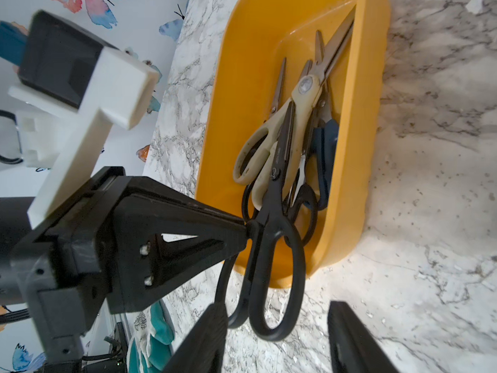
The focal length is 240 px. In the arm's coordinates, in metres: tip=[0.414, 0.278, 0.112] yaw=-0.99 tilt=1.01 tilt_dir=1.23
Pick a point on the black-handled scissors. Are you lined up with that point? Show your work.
Black-handled scissors: at (272, 226)
Going straight down, the gripper lands at: (375, 293)
Gap right in the picture ~ -0.024 m
Gap up in the picture ~ 0.038 m
Picture right, in the arm's axes = (cos(yaw), sin(yaw)) = (cos(-0.99), sin(-0.99)) = (0.549, -0.836)
Picture up, in the arm's axes = (-sin(yaw), cos(yaw)) = (0.836, 0.549)
Move = gap right * picture right + gap up * picture up = -0.024 * (0.549, -0.836) + 0.038 * (0.836, 0.549) = (0.019, 0.041) m
New position = tip + move = (0.414, 0.278) + (0.019, 0.041) = (0.433, 0.319) m
Distance to move = sqrt(0.019**2 + 0.041**2) = 0.045 m
Lined up (within 0.02 m)? 0.045 >= 0.02, so no
